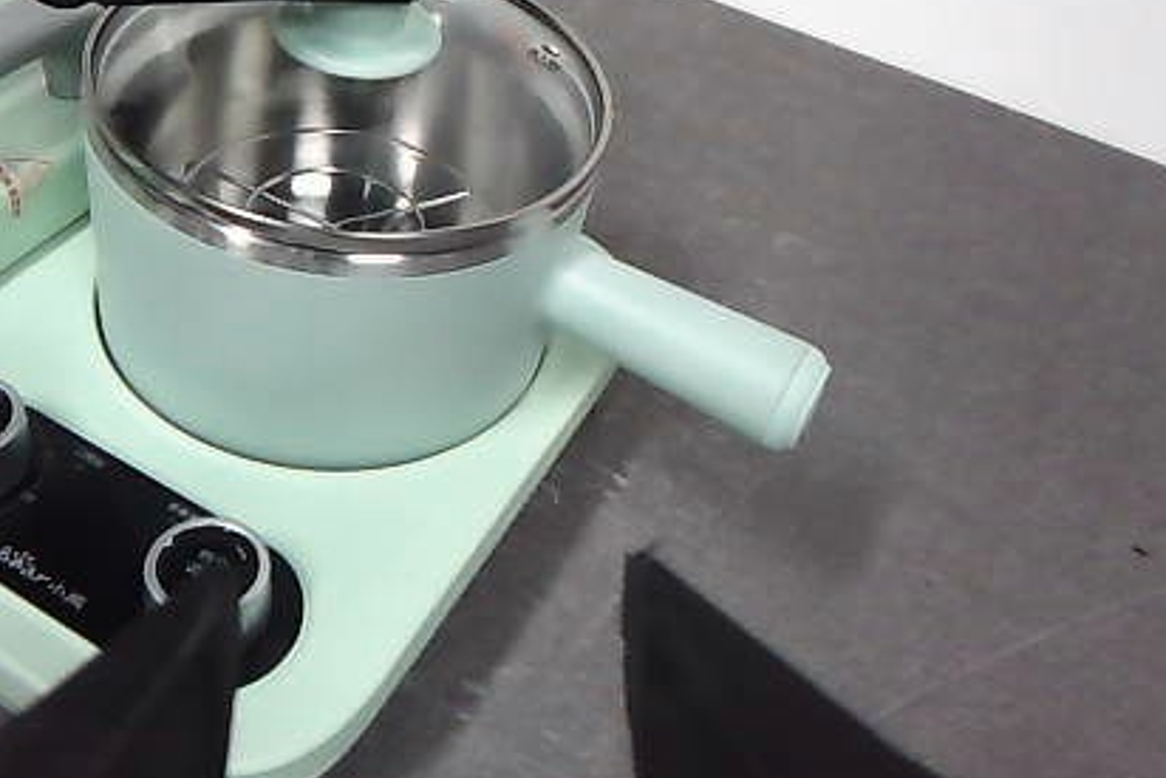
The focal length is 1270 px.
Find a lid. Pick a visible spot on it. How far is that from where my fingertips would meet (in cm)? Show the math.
Where the fingertips would meet: pixel (437, 602), depth ≈ 12.3 cm
Lid: pixel (264, 123), depth ≈ 42.7 cm
Ahead = object depth − fingertip depth = 42.7 − 12.3 = 30.4 cm
Right of the fingertips ≈ -5.6 cm
Down from the fingertips ≈ -8.8 cm
Distance = √(ahead² + right² + down²) = √(30.4² + (-5.6)² + (-8.8)²) = 32.1 cm
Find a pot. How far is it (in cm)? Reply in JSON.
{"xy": [338, 193], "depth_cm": 42.5}
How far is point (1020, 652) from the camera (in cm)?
43.7
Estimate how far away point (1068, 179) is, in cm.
66.2
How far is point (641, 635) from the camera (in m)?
0.110
